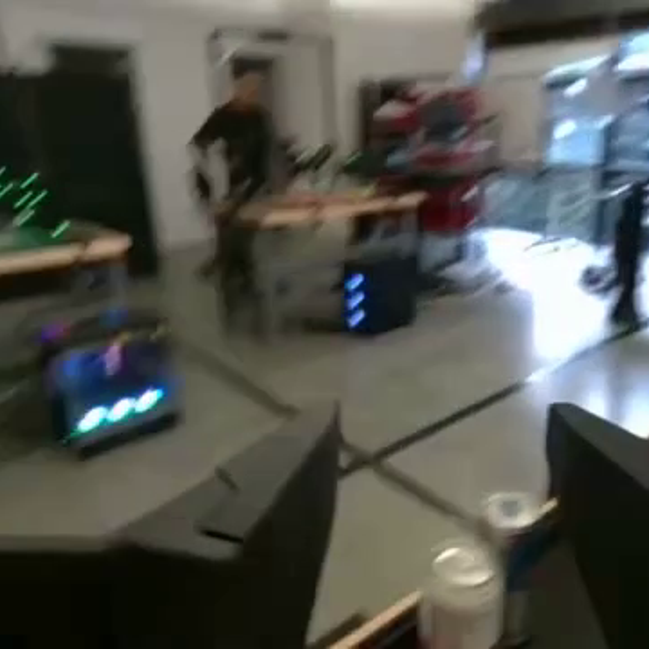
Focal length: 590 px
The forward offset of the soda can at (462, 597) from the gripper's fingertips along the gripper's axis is 25.8 cm.
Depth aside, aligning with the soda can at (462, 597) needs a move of 4.3 cm right and 29.4 cm down.
